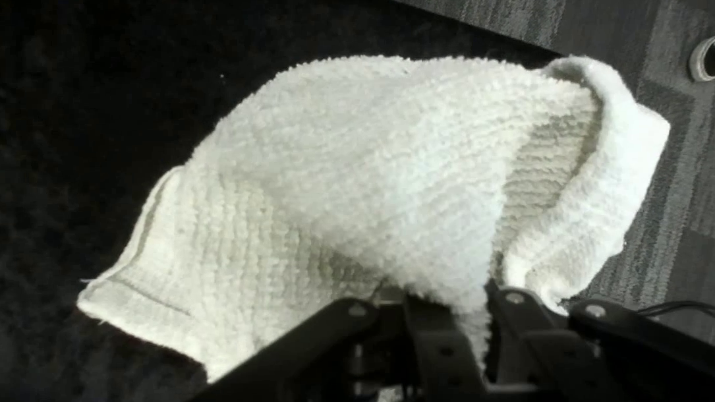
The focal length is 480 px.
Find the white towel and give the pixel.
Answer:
(353,157)

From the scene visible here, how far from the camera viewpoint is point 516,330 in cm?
11.0

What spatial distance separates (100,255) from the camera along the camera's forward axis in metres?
0.19

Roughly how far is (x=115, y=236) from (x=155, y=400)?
0.229ft

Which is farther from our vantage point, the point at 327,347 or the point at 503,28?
the point at 503,28

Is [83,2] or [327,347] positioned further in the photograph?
[83,2]

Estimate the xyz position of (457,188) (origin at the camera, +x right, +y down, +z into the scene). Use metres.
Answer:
(0.027, -0.003, 0.133)

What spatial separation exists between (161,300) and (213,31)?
11.2cm

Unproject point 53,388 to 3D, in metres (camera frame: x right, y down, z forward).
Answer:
(-0.122, 0.075, 0.192)

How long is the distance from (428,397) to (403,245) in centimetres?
5.2

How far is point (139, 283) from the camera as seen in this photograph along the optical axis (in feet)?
0.63

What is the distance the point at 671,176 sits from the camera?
1194mm

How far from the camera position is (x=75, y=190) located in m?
0.19

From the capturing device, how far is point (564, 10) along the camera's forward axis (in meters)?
1.14

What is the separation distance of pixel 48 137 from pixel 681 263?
1388mm

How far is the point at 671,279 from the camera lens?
1201 millimetres

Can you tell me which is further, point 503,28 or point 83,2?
point 503,28

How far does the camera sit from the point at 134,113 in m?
0.20
